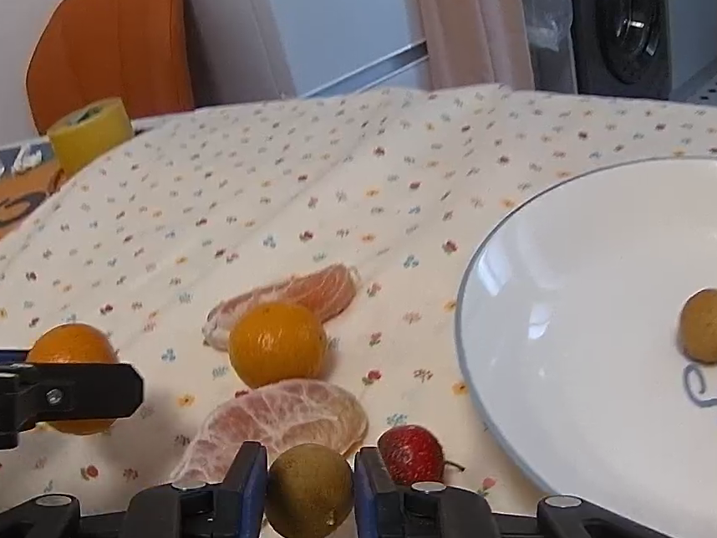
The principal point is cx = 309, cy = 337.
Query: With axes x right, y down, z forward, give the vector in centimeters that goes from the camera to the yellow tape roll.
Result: (-20.0, -16.5, 52.8)
